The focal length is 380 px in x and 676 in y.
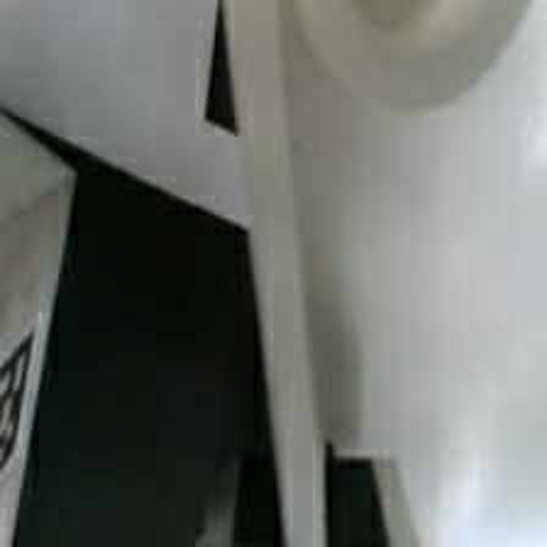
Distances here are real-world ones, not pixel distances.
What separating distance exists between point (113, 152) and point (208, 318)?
1.16 inches

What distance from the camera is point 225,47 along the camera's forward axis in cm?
8.0

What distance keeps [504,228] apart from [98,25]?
0.090 meters

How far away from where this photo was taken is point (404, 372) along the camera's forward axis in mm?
91

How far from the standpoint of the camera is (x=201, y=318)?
0.091 meters

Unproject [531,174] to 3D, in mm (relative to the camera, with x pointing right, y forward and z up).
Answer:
(54, 83, 11)

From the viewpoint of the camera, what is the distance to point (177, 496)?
0.101m

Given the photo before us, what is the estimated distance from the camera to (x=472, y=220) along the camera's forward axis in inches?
3.34

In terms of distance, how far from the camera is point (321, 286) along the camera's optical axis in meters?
0.086

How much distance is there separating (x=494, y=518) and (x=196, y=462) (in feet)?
0.249

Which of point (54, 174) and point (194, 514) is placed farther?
point (194, 514)

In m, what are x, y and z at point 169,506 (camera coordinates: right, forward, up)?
(-0.028, 0.101, -0.035)

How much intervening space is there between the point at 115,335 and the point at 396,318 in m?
0.066

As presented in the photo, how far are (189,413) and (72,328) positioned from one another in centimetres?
3.0

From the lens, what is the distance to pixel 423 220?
0.085 meters

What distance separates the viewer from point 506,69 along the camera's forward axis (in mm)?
79

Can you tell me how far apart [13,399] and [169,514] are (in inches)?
1.56

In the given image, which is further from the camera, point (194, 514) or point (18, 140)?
point (194, 514)

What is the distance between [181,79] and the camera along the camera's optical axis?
81 mm

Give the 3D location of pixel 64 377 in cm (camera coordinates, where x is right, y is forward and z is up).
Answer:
(-5.2, 9.5, -1.5)
